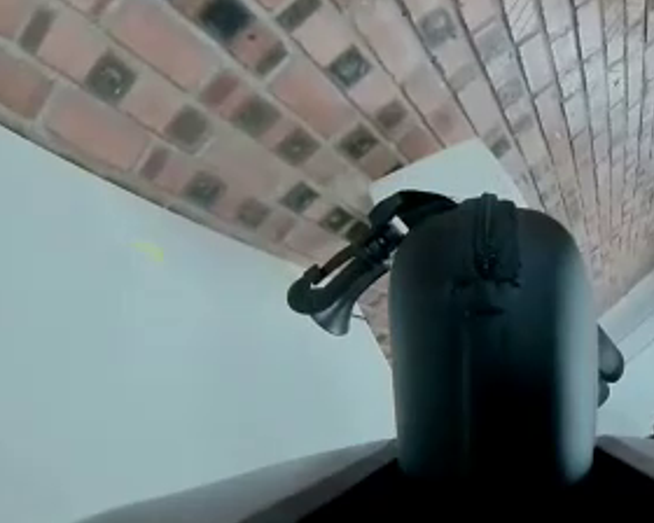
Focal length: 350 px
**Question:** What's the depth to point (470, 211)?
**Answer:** 9.2 cm

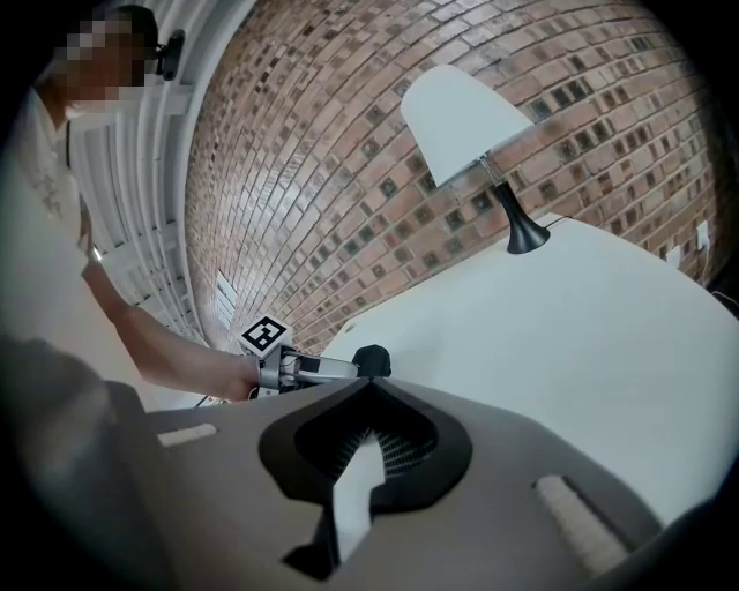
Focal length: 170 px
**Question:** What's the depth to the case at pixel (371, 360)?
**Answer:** 24.5 cm

